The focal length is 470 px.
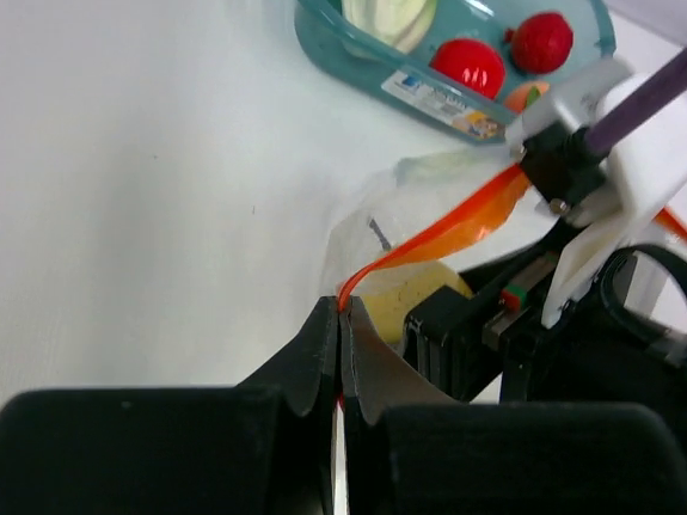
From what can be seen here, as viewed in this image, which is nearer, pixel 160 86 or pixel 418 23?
pixel 160 86

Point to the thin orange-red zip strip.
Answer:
[439, 231]

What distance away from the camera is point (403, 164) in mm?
453

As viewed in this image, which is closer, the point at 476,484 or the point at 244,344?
the point at 476,484

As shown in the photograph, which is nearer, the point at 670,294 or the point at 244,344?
the point at 244,344

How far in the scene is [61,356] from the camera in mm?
300

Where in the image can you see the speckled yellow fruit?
[417,295]

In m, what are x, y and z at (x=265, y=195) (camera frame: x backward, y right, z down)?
(-0.388, -0.065, -0.052)

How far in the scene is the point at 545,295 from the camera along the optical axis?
0.509ft

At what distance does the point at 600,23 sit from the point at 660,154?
50.0 cm

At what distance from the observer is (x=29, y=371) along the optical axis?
11.47 inches

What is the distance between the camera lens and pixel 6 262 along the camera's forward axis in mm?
300

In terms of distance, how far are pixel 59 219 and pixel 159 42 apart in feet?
0.56

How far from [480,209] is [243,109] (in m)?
0.29

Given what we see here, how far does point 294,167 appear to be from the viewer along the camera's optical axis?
40.5 centimetres

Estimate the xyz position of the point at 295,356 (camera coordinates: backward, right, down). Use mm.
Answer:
(-96, -10, 20)

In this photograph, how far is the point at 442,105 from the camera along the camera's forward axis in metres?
0.43

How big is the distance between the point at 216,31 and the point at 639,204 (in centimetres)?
38.9

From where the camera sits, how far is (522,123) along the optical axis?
134 millimetres
